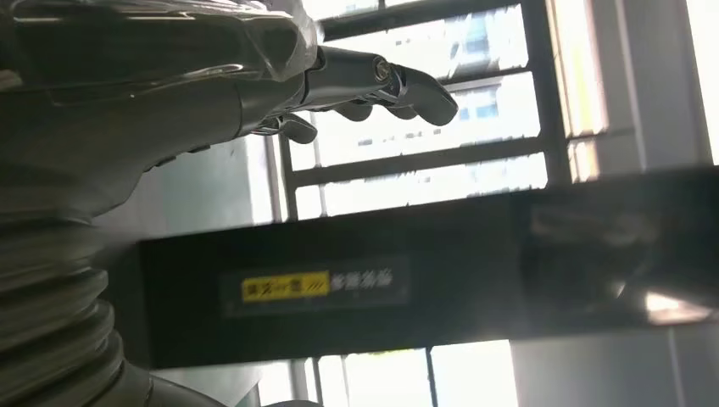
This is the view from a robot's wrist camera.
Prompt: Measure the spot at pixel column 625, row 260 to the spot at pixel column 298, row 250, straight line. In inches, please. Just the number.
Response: 12.3

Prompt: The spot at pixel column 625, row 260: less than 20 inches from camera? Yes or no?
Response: yes

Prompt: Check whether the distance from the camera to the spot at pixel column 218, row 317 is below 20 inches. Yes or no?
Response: yes

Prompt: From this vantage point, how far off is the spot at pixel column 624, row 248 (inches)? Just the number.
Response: 13.4

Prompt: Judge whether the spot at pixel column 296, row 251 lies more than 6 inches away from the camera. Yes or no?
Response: yes

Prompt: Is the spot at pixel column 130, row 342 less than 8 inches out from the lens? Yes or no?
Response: no

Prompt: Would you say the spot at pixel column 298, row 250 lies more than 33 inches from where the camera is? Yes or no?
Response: no

